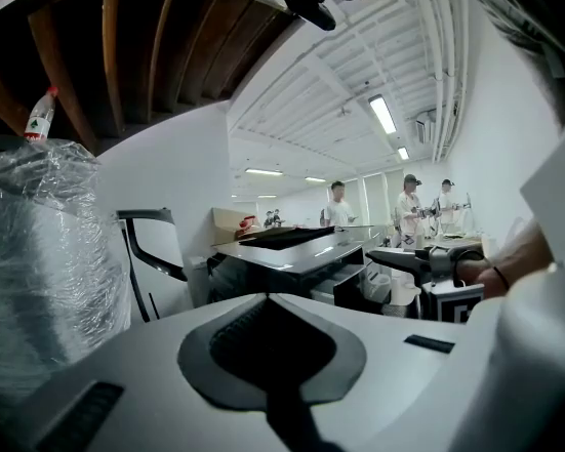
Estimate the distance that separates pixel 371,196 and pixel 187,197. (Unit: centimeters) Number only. 529
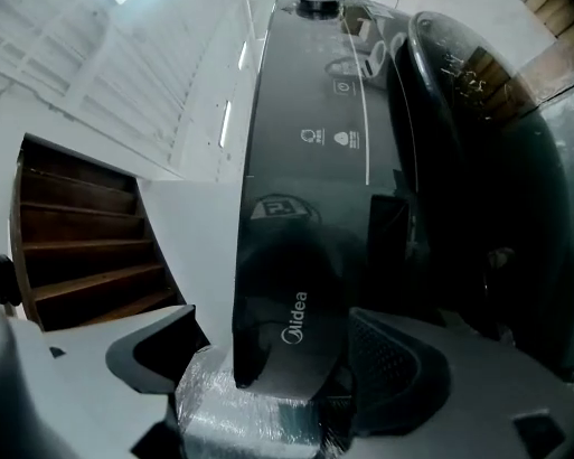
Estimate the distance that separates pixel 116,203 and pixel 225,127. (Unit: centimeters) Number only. 280
